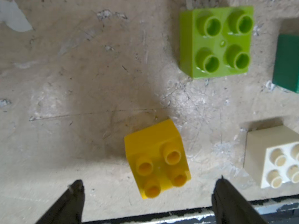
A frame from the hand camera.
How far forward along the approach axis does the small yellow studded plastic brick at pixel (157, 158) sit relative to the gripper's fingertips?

around 1.4cm

